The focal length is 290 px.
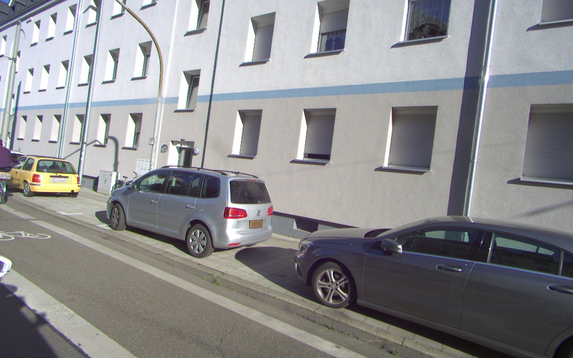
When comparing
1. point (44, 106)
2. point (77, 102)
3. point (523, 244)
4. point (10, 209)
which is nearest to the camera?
point (523, 244)

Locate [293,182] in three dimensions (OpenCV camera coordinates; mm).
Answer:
(157, -126, 8614)

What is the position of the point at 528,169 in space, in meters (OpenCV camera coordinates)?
(5.04, -0.36, 6.18)

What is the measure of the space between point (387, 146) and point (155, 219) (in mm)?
5640

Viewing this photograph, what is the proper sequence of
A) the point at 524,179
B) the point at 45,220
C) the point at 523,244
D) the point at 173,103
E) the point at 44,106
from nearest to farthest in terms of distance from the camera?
the point at 523,244
the point at 524,179
the point at 45,220
the point at 173,103
the point at 44,106

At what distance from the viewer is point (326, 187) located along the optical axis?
8087 mm

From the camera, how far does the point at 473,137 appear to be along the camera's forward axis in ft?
21.0

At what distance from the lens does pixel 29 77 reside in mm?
20002

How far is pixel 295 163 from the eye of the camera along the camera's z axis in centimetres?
863

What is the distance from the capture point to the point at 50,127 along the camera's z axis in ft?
56.8

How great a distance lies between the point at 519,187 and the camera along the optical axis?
594cm

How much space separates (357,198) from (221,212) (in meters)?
3.73

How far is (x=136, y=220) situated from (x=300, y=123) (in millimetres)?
4967

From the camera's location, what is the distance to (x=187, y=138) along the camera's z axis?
11229mm

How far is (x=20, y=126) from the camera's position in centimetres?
1990

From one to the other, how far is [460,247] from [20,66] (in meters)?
28.6

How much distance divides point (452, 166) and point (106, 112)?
14889mm

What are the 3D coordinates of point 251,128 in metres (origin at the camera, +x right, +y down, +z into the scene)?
(-1.23, -1.91, 10.04)

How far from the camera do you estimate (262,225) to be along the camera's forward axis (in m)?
6.11

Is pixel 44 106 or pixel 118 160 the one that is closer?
pixel 118 160

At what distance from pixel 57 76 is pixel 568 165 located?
23.2m

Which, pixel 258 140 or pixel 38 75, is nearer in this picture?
pixel 258 140
